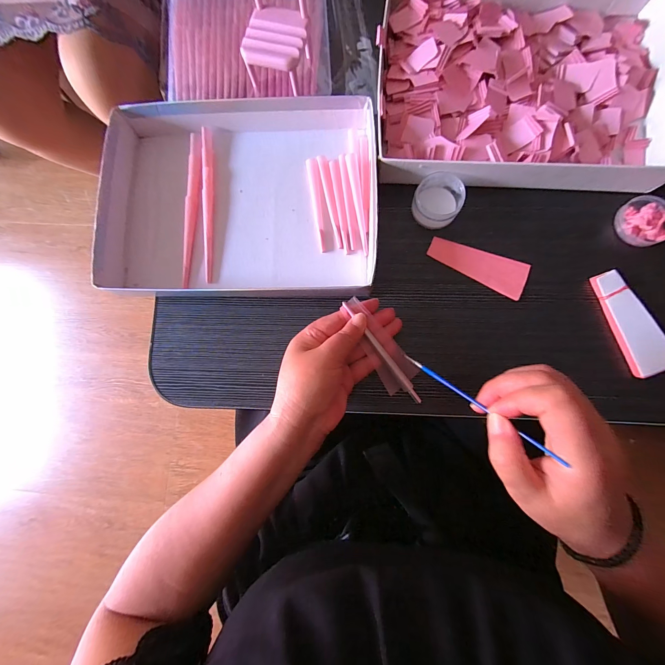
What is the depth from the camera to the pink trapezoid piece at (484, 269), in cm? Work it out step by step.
Edges: (427, 251), (525, 283)
Actual span across the line of sight: about 11.5 cm
Apparent span = sqrt((525 - 427)^2 + (283 - 251)^2) = 103 px
Focal length: about 300 px
Distance from the camera = focal length * actual span / apparent span = 300 * 11.5 / 103 = 33.5 cm
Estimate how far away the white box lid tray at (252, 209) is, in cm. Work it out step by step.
Edges: (97, 196), (378, 196)
Actual span across the line of sight: about 31.8 cm
Apparent span = 378 - 97 = 281 px
Distance from the camera = focal length * actual span / apparent span = 300 * 31.8 / 281 = 34.0 cm
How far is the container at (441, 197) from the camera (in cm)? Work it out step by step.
Edges: (438, 172), (438, 229)
Actual span across the line of sight: about 6.3 cm
Apparent span = 229 - 172 = 57 px
Distance from the camera = focal length * actual span / apparent span = 300 * 6.3 / 57 = 33.2 cm
